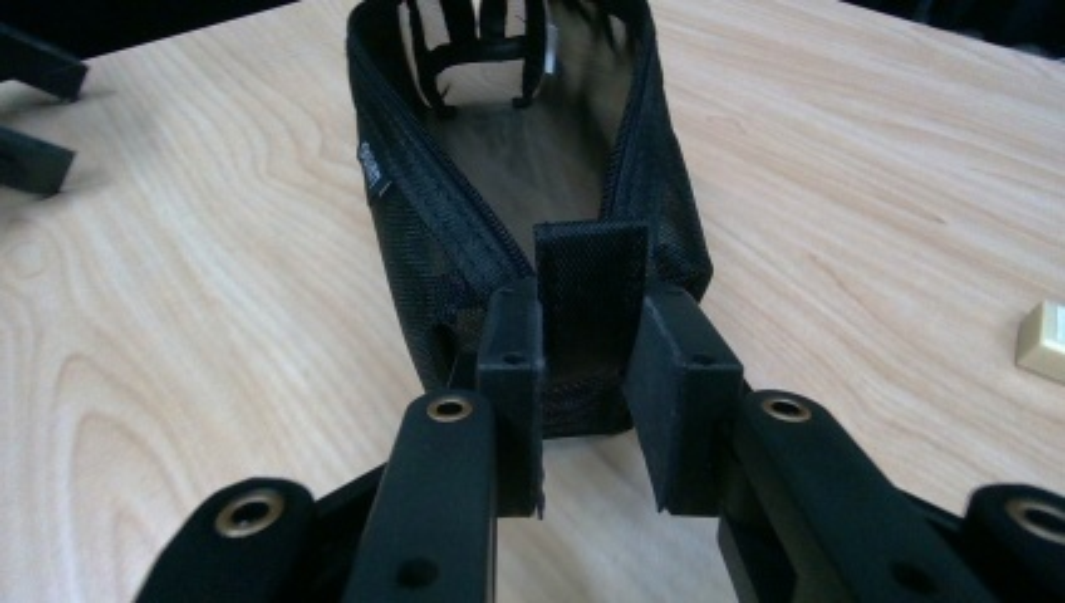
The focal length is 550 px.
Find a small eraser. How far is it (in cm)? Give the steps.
Location: (1041, 335)
Edge pixels: (1039, 305), (1039, 373)
Apparent size = 373 - 305 = 68 px
Real size ≈ 2.2 cm
Depth = focal length · real size / apparent size = 550 · 2.2 / 68 = 17.8 cm
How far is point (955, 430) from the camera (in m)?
0.156
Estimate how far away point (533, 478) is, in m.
0.077
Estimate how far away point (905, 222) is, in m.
0.218
